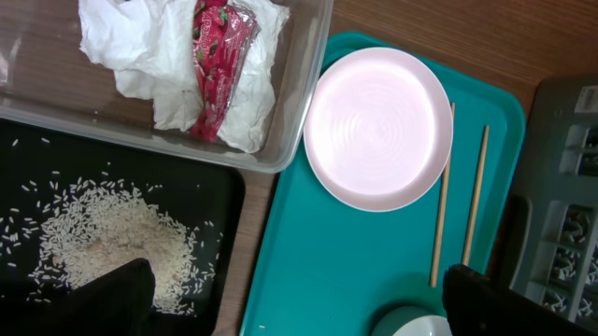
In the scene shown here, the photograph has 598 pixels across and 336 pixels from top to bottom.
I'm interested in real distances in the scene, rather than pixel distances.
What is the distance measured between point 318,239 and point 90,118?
26.9 cm

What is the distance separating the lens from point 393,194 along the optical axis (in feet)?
1.220

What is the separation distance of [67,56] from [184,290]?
10.24 inches

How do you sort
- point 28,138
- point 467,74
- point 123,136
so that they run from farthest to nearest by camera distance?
point 467,74, point 28,138, point 123,136

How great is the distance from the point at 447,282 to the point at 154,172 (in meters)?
0.294

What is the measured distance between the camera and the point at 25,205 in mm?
286

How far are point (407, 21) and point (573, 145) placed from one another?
24.8 cm

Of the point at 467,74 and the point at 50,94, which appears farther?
the point at 467,74

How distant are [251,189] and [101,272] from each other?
0.171 metres

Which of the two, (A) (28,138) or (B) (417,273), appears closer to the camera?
(A) (28,138)

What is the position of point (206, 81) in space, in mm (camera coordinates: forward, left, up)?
(280, 86, 81)

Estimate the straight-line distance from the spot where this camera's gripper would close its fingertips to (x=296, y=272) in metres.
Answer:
0.277

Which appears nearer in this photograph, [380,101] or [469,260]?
[380,101]

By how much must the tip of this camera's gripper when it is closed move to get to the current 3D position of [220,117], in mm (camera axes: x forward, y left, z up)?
(190, 74, 83)

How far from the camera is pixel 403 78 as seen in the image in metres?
0.359

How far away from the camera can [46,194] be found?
0.949 feet

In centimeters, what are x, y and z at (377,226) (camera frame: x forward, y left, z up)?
(37.7, -9.7, -7.1)

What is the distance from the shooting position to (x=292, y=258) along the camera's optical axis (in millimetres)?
355

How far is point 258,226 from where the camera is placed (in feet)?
1.131

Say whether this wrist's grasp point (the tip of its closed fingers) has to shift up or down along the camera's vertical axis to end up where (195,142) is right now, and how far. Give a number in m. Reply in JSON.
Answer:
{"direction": "up", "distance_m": 0.060}

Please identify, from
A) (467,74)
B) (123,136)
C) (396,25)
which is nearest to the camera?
(123,136)

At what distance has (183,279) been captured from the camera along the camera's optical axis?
326mm

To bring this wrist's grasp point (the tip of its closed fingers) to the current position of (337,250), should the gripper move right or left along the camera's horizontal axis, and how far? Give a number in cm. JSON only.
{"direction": "right", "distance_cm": 4.7}

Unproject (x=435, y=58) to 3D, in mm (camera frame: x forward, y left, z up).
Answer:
(380, -171, 140)

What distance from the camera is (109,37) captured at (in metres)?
0.281

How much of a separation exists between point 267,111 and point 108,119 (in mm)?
156

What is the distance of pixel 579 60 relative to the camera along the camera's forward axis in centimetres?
43.5
